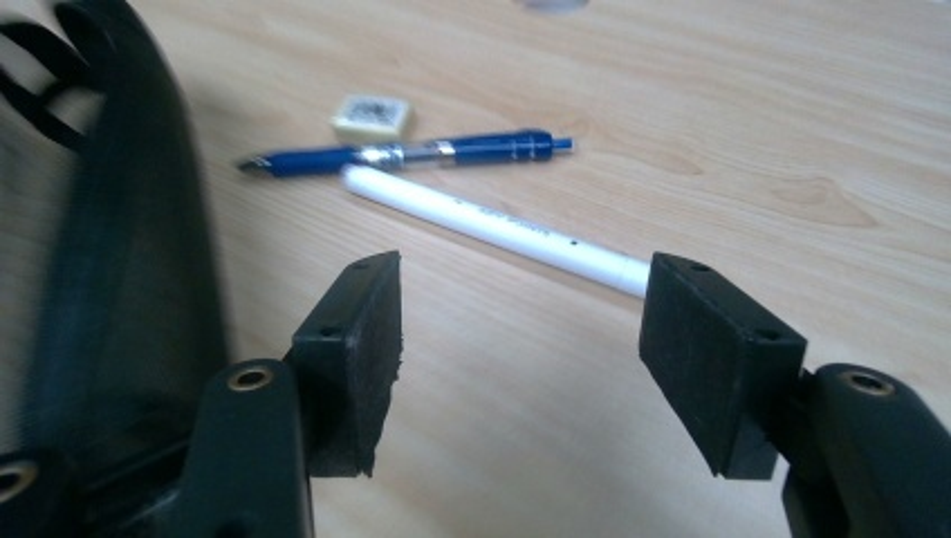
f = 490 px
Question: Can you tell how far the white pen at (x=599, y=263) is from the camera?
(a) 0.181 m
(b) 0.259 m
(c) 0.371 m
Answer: (a) 0.181 m

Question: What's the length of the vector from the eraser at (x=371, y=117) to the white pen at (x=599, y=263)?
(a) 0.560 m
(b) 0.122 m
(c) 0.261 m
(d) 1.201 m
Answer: (b) 0.122 m

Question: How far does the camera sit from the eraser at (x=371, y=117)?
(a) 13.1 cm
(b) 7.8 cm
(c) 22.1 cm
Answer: (c) 22.1 cm

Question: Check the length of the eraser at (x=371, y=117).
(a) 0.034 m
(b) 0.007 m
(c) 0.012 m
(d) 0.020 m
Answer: (a) 0.034 m

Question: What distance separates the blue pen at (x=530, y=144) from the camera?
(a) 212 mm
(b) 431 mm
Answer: (a) 212 mm

